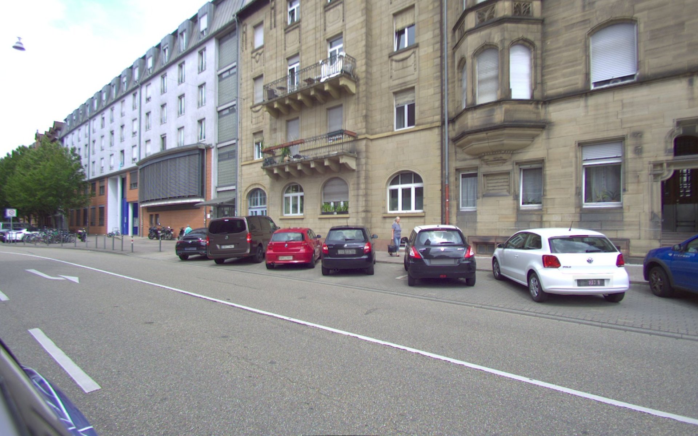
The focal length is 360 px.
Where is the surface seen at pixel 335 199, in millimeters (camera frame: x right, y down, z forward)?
(-431, -856, 18765)

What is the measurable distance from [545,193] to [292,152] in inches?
528

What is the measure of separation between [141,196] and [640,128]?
37.1m

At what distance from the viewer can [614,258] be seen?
681 cm

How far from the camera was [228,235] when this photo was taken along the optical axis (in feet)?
45.4

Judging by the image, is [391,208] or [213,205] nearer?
[391,208]

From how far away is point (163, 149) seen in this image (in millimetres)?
33735

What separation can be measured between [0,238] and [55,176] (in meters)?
8.95

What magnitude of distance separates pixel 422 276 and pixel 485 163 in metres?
7.02

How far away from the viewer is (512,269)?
8790 mm

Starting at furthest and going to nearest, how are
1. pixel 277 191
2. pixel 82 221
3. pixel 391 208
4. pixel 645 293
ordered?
pixel 82 221, pixel 277 191, pixel 391 208, pixel 645 293

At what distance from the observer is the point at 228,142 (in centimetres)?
2659

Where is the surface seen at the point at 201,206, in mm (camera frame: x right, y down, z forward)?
(-9999, -695, 25525)

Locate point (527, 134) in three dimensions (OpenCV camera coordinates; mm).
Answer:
(6405, -2777, 12619)

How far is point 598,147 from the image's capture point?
11.8m

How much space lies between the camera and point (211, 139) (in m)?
27.8

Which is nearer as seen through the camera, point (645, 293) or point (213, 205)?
point (645, 293)

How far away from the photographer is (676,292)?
741 cm

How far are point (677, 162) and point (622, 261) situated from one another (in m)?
5.98

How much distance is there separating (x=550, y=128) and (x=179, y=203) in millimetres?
26631

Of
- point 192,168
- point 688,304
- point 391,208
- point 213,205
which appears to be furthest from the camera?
point 192,168

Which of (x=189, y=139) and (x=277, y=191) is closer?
(x=277, y=191)

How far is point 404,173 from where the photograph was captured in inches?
652
